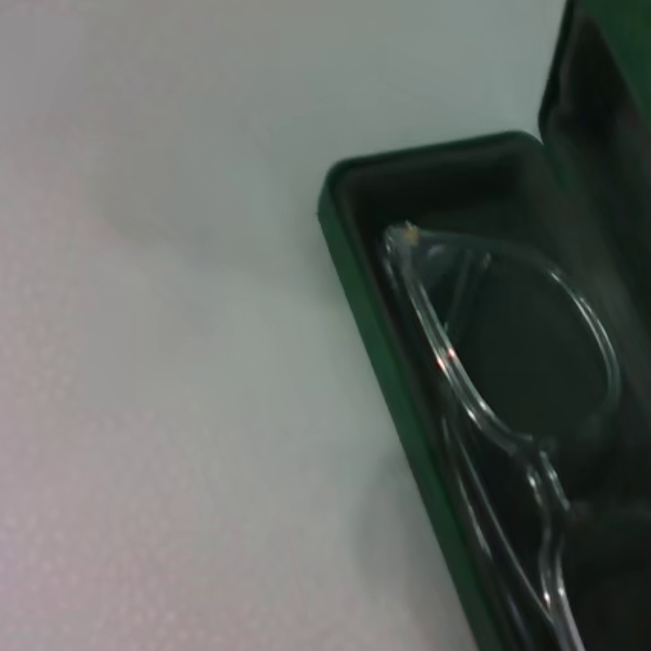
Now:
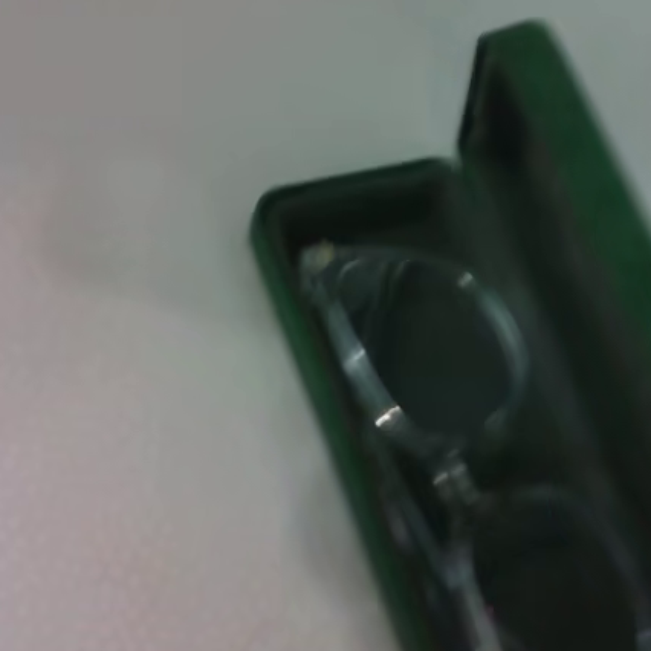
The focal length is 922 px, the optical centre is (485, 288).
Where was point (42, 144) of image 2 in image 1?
[108, 111]
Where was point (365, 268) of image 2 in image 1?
[445, 251]
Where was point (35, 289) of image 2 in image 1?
[97, 264]
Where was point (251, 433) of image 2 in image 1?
[319, 426]
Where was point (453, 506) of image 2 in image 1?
[542, 515]
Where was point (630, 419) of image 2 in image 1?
out of view
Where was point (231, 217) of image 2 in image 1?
[303, 194]
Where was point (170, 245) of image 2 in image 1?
[239, 222]
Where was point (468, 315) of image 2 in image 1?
[554, 306]
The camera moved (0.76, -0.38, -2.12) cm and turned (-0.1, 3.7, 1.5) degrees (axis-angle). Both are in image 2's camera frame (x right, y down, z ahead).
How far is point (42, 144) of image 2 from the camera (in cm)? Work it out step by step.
Same point in image 1: (108, 111)
Lens distortion: small
With the camera's turn undone = (108, 111) rotated by (0.1, -3.7, -1.5) degrees = (32, 115)
Shift in y = 115 - 144 = -29 px
Pixels from centre = 115 - 288 = -173 px
Depth = (focal length × move down - pixels from centre × move ahead) / shift = (922 × (-0.38) - (-173) × (-2.12)) / (-29) = (-350.36 - 366.76) / (-29) = -717.12 / (-29) = 24.7 cm
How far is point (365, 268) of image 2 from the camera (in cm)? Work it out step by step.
Same point in image 1: (445, 251)
Lens distortion: small
With the camera's turn undone = (445, 251) rotated by (0.1, -3.7, -1.5) degrees = (384, 251)
Shift in x = 384 - 365 = 19 px
Pixels from centre = 384 - 485 = -101 px
Depth = (focal length × move right - pixels from centre × move ahead) / shift = (922 × 0.76 - (-101) × (-2.12)) / 19 = (700.72 - 214.12) / 19 = 486.6 / 19 = 25.6 cm
